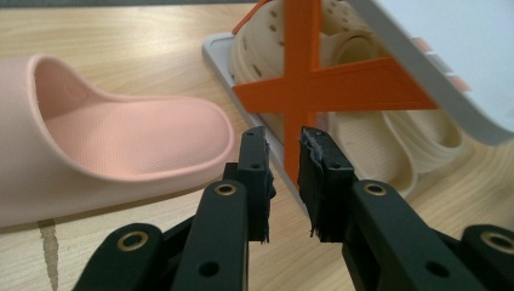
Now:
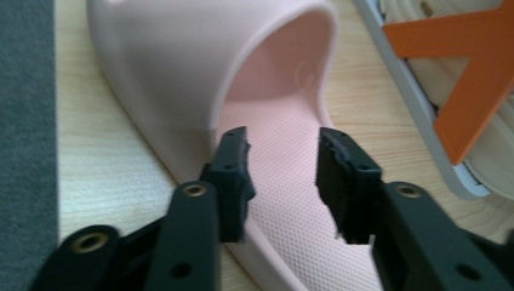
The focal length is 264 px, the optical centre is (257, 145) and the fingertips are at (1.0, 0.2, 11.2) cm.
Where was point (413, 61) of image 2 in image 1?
[261, 113]
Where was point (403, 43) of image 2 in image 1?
[248, 100]
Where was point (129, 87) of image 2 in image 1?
out of view
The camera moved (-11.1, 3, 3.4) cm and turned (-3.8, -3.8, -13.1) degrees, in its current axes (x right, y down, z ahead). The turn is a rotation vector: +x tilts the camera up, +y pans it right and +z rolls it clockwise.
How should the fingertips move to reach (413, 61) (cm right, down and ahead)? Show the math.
In image 1: (261, 113)
Lens distortion: small
Without the rotation = (261, 113) rotated by (3.8, 3.8, 13.1) degrees = (288, 99)
Parallax in x = 288 - 413 = -125 px
Pixels from centre = 288 - 257 = 31 px
Depth = (focal length × move right - pixels from centre × move ahead) / parallax = (264 × (-11.1) - 31 × 3.4) / (-125) = (-2930.4 - 105.4) / (-125) = -3035.8 / (-125) = 24.3 cm
Right of the camera ≈ 14.6 cm
Down from the camera ≈ -7.9 cm
Offset = (right, down, depth) - fingertips = (14.6, -7.9, 24.3) - (1.0, 0.2, 11.2) = (13.6, -8.1, 13.1) cm
Between the fingers? no
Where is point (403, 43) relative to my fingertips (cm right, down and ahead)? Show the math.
In image 1: (248, 100)
Lens distortion: small
Without the rotation = (248, 100) rotated by (3.8, 3.8, 13.1) degrees = (278, 83)
Parallax in x = 278 - 403 = -125 px
Pixels from centre = 278 - 257 = 21 px
Depth = (focal length × move right - pixels from centre × move ahead) / parallax = (264 × (-11.1) - 21 × 3.4) / (-125) = (-2930.4 - 71.4) / (-125) = -3001.8 / (-125) = 24.0 cm
Right of the camera ≈ 13.4 cm
Down from the camera ≈ -9.4 cm
Offset = (right, down, depth) - fingertips = (13.4, -9.4, 24.0) - (1.0, 0.2, 11.2) = (12.4, -9.6, 12.8) cm
Between the fingers? no
